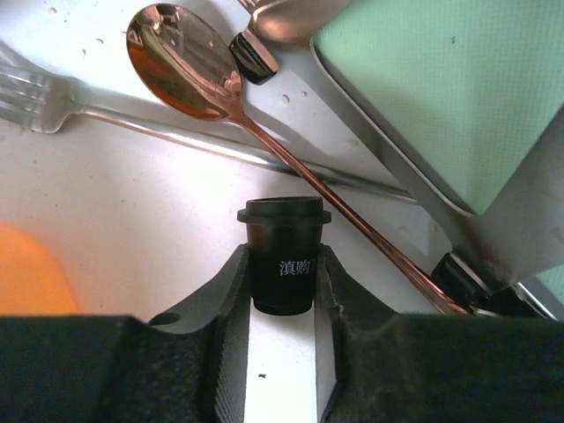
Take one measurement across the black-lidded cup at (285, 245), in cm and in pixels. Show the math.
Physical size ≈ 4.4 cm
Endpoints: (283, 197), (289, 315)
Size in pixels = √((289 - 283)² + (315 - 197)²) = 118 px
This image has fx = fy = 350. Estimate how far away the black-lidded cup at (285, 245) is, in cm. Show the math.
Depth = focal length · physical size / size in pixels = 350 · 4.4 / 118 = 13.1 cm
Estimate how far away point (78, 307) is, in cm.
15.4
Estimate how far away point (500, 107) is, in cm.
7.7
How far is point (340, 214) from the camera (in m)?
0.15
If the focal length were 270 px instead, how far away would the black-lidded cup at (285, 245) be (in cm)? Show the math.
Depth = focal length · physical size / size in pixels = 270 · 4.4 / 118 = 10.1 cm
